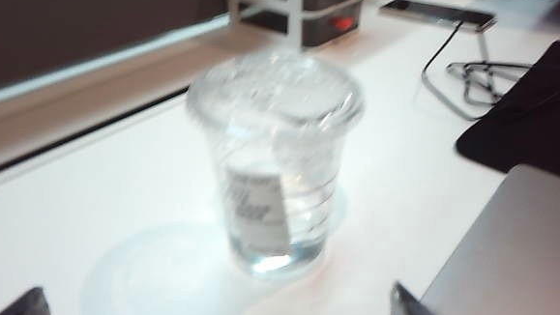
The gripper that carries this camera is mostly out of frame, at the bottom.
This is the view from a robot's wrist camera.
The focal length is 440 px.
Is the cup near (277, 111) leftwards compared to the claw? nope
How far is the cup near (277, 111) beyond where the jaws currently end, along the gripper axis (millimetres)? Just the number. 130
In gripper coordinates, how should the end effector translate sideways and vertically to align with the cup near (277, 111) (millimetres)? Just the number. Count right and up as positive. 17, -20
